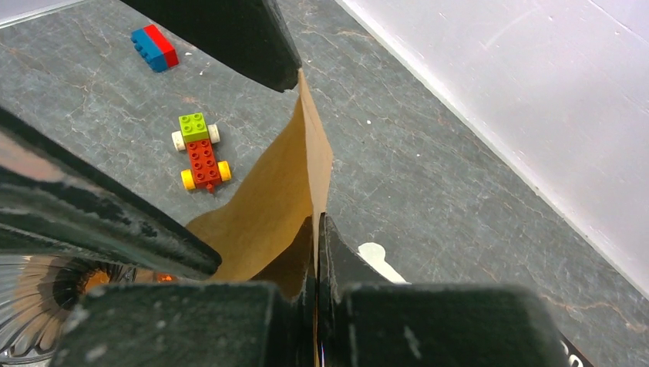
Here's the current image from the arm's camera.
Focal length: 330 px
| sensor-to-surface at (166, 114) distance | 0.502m. |
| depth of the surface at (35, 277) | 0.254m. |
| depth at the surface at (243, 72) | 0.108m. |
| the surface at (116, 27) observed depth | 0.555m. |
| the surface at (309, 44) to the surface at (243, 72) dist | 0.552m. |
